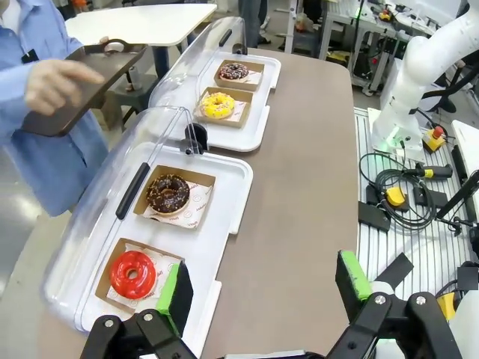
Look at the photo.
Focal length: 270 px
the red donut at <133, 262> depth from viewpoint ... 47 centimetres.
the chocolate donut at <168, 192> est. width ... 9 centimetres.
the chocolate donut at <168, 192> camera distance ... 56 centimetres.
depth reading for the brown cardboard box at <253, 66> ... 85 centimetres.
